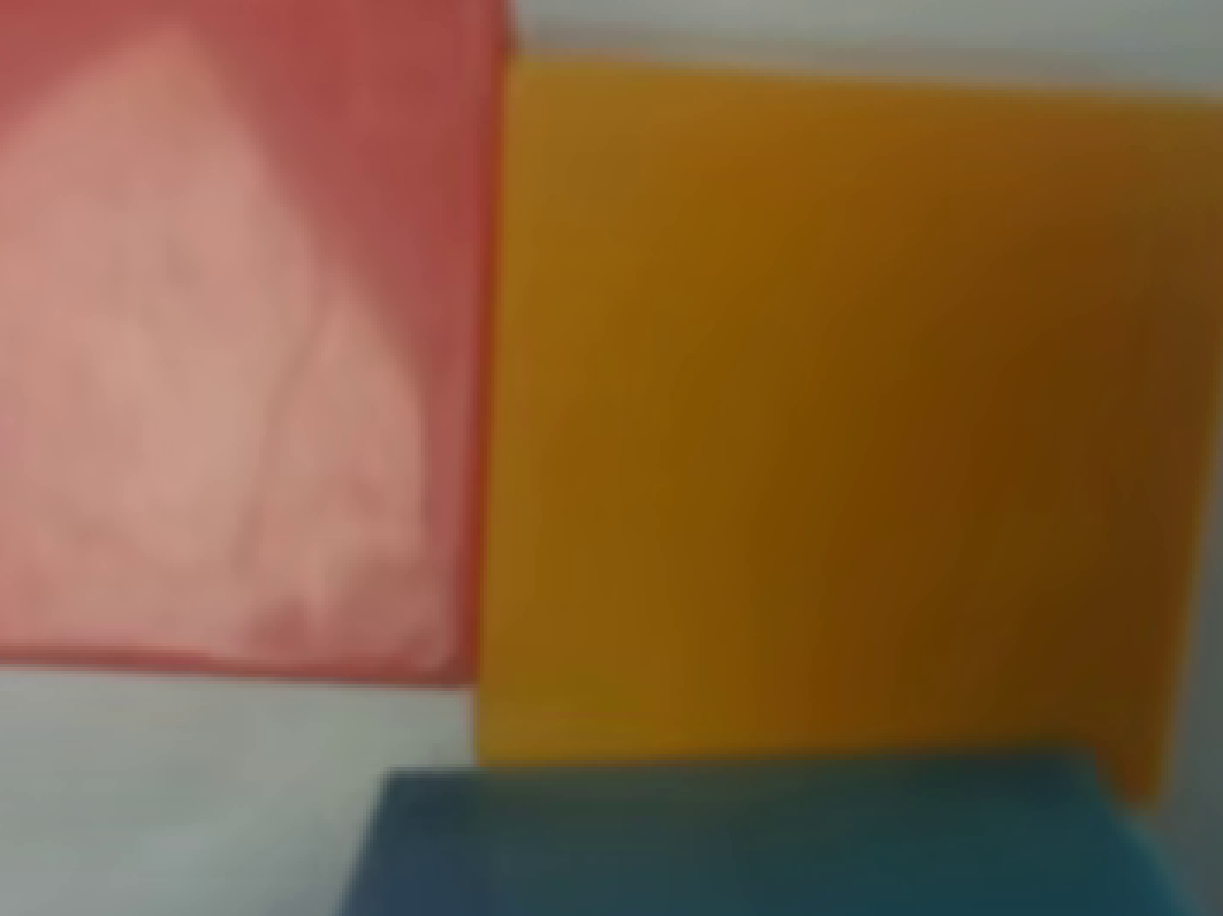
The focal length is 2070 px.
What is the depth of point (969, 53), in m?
0.154
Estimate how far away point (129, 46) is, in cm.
11.5
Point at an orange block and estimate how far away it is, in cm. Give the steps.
Position in the image: (855, 375)
Edges: (495, 409), (1209, 447)
Size in the image = sqrt((1209 - 495)**2 + (447 - 409)**2) = 715 px
True size ~ 4.0 cm
Depth = focal length * true size / size in the image = 2070 * 4.0 / 715 = 11.6 cm
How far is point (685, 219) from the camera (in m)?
0.115
